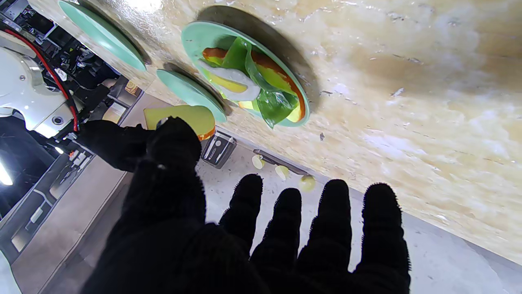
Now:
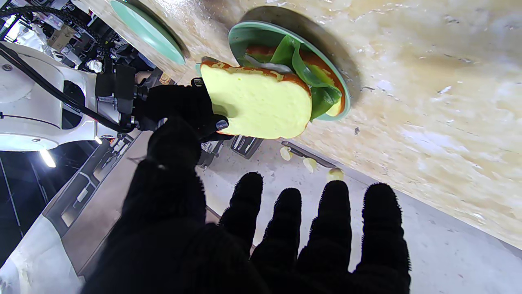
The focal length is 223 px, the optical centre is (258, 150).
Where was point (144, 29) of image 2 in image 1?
[100, 33]
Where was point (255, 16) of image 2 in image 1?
[207, 17]
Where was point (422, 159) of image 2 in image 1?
[385, 163]
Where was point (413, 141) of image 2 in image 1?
[375, 145]
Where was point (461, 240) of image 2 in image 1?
[429, 242]
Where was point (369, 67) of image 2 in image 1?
[325, 71]
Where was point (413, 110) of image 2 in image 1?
[371, 114]
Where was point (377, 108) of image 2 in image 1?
[338, 112]
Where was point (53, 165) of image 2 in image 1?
[9, 182]
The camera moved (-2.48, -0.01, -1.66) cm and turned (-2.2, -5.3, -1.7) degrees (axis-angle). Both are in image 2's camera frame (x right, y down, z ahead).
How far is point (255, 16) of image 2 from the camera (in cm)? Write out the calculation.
In image 1: (207, 17)
Lens distortion: small
Without the rotation = (207, 17) rotated by (2.2, 5.3, 1.7) degrees = (231, 6)
Shift in x = 231 - 255 = -24 px
Pixels from centre = 231 - 258 = -27 px
Depth = (focal length × move right - pixels from centre × move ahead) / shift = (223 × (-2.48) - (-27) × (-1.66)) / (-24) = (-553.04 - 44.82) / (-24) = -597.86 / (-24) = 24.9 cm
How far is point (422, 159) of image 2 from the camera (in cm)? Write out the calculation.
In image 1: (385, 163)
Lens distortion: small
Without the rotation = (385, 163) rotated by (2.2, 5.3, 1.7) degrees = (413, 159)
Shift in x = 413 - 422 = -9 px, too small to triangulate
Depth by eye ≈ 31.3 cm
